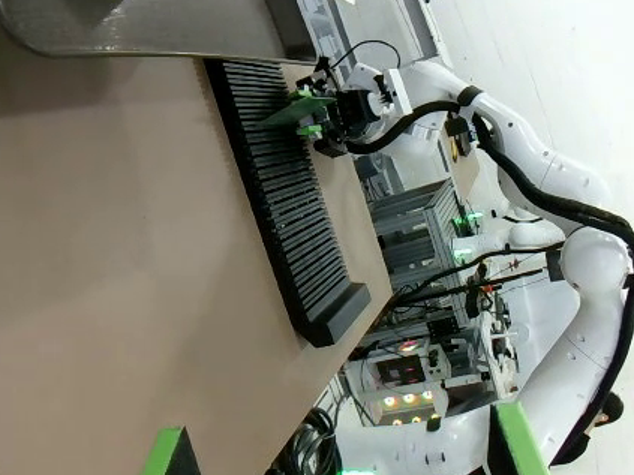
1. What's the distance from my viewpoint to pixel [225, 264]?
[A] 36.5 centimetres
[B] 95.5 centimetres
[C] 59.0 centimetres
C
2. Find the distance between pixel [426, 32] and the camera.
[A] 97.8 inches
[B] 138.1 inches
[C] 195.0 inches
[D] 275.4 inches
B
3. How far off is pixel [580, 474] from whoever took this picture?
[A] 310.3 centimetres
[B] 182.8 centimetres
A
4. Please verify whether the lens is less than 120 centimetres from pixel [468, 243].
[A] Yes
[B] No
B
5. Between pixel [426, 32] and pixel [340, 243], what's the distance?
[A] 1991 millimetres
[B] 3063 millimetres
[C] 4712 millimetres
B
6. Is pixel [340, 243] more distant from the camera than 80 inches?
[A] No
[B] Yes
A
